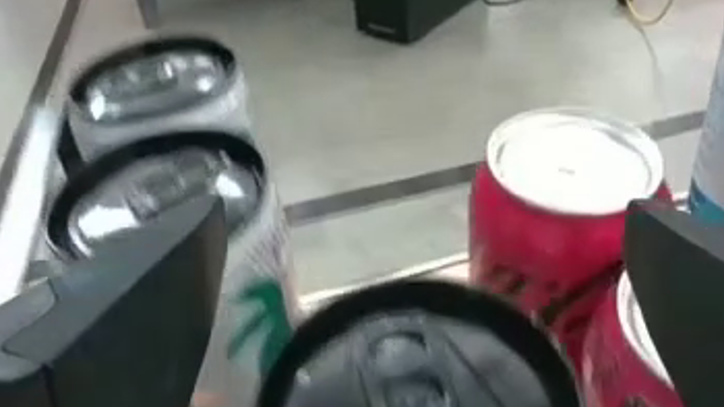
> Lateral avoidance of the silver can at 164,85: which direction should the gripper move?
right
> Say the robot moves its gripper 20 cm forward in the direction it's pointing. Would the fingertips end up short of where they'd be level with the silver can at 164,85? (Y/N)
N
